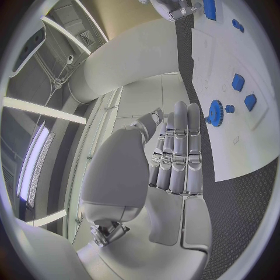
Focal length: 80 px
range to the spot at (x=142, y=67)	39.0 inches
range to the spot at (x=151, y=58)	34.0 inches
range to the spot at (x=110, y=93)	79.0 inches
